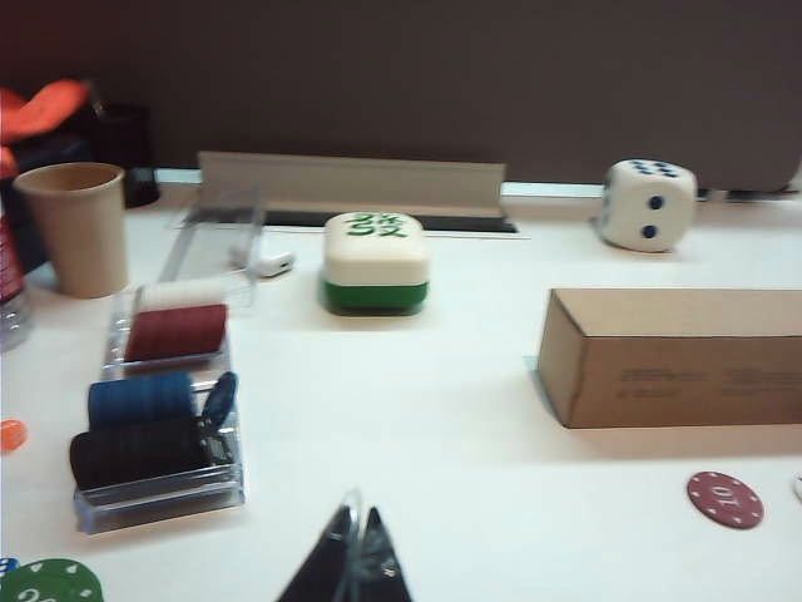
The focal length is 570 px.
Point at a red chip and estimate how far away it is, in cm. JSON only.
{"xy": [726, 499], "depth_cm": 31.0}
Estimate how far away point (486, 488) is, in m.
0.308
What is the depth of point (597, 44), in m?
0.657
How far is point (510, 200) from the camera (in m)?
0.750
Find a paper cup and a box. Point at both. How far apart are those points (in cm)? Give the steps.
Paper cup: pixel (75, 226), depth ≈ 42.6 cm
Box: pixel (676, 359), depth ≈ 34.0 cm
Offset across the image ≈ 41.8 cm
Depth offset = 42.6 - 34.0 = 8.6 cm
Straight-line distance = √(offset across the image² + depth offset²) = √(41.8² + 8.6²) = 42.7 cm
